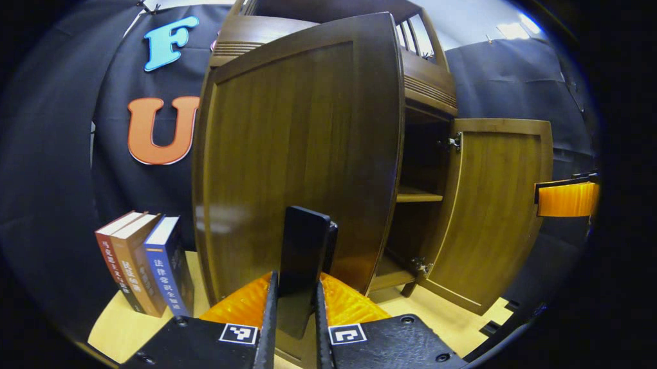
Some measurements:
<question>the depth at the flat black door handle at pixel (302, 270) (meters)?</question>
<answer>0.109 meters</answer>
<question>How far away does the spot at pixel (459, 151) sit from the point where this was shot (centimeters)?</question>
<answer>41.6 centimeters</answer>
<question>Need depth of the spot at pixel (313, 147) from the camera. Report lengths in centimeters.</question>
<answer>14.8 centimeters</answer>
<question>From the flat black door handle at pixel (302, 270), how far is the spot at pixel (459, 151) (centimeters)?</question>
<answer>47.4 centimeters</answer>
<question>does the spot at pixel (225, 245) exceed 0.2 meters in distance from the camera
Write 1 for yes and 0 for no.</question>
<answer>1</answer>
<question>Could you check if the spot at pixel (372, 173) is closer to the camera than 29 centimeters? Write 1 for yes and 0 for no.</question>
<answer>1</answer>
